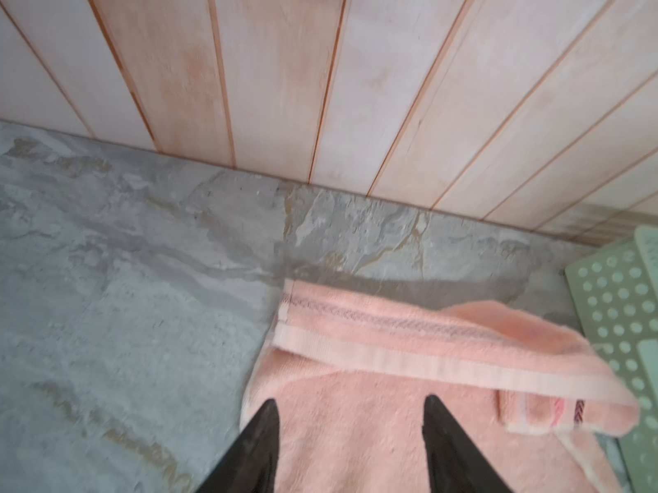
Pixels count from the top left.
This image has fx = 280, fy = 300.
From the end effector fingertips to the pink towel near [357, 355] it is 4.6in.
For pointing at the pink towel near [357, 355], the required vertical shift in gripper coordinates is down.
